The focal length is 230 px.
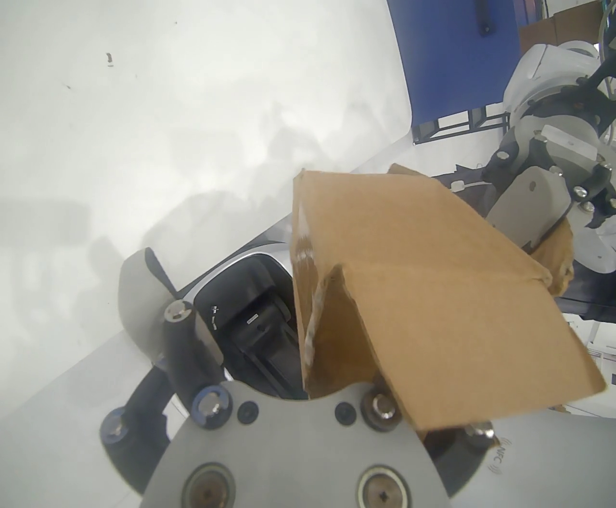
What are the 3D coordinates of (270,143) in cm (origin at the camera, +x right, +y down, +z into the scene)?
(-3.6, -13.9, 29.0)

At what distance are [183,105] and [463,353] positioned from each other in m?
0.289

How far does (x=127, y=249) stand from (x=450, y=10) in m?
0.701

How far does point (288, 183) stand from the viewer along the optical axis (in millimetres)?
313

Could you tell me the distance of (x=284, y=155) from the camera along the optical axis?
305 millimetres

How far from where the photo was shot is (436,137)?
1.707 m

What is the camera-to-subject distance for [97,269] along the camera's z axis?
0.640ft

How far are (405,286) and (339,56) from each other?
1.398 ft

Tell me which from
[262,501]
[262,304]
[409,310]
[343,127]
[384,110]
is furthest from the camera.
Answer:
[262,304]

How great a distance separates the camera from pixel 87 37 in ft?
0.554

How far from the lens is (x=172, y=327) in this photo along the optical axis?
0.075 m

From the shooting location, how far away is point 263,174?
0.946 feet

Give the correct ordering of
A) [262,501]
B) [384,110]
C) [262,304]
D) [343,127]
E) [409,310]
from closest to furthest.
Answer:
1. [262,501]
2. [409,310]
3. [343,127]
4. [384,110]
5. [262,304]

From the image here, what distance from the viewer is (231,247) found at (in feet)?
0.894

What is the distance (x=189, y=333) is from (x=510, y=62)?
69.9 centimetres

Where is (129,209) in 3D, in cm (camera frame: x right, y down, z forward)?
(-15.5, -4.0, 20.6)

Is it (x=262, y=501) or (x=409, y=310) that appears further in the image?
(x=409, y=310)

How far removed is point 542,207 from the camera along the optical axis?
0.391 feet

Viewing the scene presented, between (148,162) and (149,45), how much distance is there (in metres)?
0.109

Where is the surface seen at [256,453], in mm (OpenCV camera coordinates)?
(-10, 45, 50)

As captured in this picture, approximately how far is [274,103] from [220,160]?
10.9 cm

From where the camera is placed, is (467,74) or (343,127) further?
(467,74)
